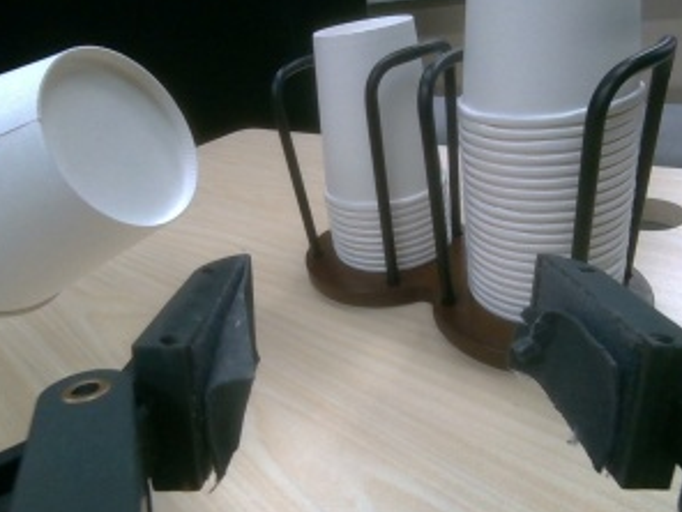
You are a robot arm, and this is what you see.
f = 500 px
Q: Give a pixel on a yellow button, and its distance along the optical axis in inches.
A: There isn't a yellow button in this view.
